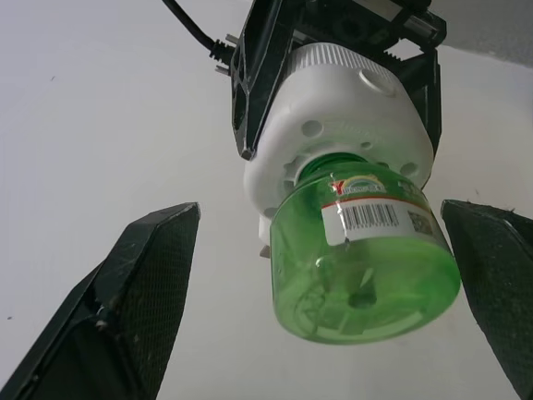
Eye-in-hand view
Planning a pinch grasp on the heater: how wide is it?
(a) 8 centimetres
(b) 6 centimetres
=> (b)
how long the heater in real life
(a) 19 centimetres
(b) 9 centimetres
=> (b)
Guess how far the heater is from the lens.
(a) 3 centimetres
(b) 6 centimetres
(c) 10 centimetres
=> (c)
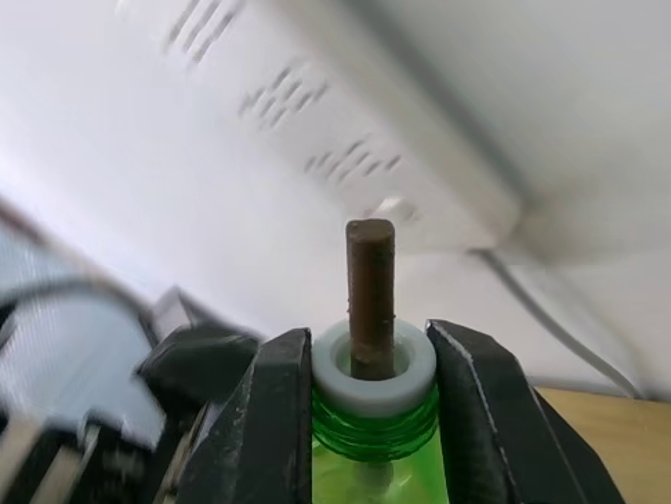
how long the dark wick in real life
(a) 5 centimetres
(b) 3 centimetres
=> (b)
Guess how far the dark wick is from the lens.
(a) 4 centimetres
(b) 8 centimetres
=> (b)
